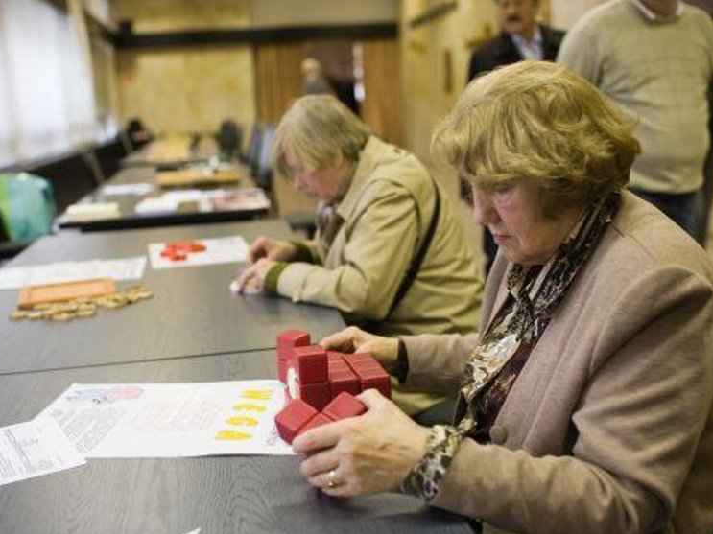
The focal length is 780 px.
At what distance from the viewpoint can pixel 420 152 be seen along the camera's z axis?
41.7ft

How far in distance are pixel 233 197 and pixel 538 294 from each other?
2.93 metres

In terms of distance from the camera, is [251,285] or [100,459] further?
[251,285]

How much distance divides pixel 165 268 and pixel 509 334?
1.51 m

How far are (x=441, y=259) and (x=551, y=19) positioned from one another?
441 centimetres

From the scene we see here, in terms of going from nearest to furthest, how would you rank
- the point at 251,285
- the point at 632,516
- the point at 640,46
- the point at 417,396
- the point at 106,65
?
the point at 632,516, the point at 417,396, the point at 251,285, the point at 640,46, the point at 106,65

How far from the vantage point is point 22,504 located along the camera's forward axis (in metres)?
1.02

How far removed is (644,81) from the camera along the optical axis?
2.68 meters

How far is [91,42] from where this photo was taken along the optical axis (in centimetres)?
1154

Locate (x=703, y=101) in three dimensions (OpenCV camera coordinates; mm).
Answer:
(1246, -596, 2779)

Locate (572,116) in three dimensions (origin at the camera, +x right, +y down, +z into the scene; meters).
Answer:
(0.28, -0.20, 1.02)

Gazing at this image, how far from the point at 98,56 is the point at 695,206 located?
1090 cm

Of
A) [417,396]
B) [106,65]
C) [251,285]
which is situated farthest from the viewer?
[106,65]

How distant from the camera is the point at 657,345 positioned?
2.96 feet

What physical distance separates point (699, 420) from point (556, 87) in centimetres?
45

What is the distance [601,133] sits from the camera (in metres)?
1.02

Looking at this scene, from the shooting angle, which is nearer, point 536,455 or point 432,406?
point 536,455

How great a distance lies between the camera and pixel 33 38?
8.09 meters

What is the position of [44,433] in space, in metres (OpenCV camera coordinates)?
(-0.49, 0.26, 1.24)

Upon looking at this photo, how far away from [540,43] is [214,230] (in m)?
1.75

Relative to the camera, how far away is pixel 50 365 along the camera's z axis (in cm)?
158

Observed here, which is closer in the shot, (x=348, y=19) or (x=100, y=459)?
(x=100, y=459)

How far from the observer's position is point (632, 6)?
2676 mm
